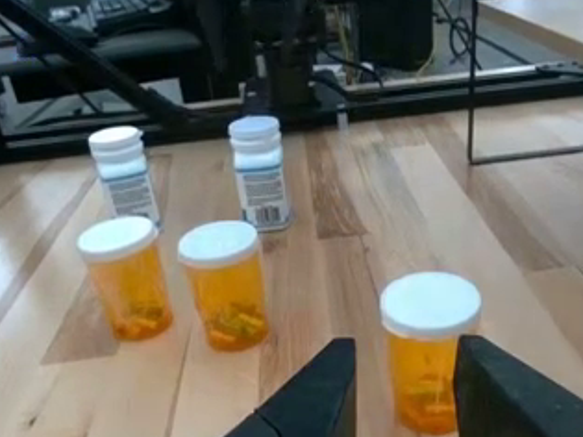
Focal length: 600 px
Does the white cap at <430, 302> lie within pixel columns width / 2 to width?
Yes

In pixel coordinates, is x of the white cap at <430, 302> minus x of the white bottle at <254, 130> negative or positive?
Positive

